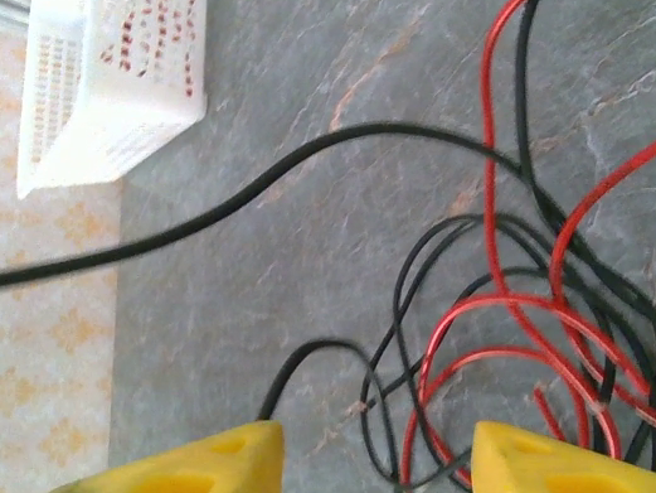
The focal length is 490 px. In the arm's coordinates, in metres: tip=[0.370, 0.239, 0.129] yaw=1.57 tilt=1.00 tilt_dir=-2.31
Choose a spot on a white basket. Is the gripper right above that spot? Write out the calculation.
White basket: at (113, 90)
Where the gripper would land: (617, 397)
Error right in the image ≈ -0.307 m
Error up in the image ≈ 0.199 m
Image right, in the arm's axes = (cos(yaw), sin(yaw)) = (cos(1.57), sin(1.57)) = (0.001, 1.000)
Image up, in the arm's axes = (-sin(yaw), cos(yaw)) = (-1.000, 0.001)
Move = error right × image right + error up × image up = -0.307 × (0.001, 1.000) + 0.199 × (-1.000, 0.001) = (-0.199, -0.307) m
Target = tip + move = (0.370, 0.239) + (-0.199, -0.307) = (0.171, -0.068) m
Length of the move = √((-0.199)² + (-0.307)²) = 0.366 m
Lined up (within 0.02 m)? 0.366 ≥ 0.02, so no
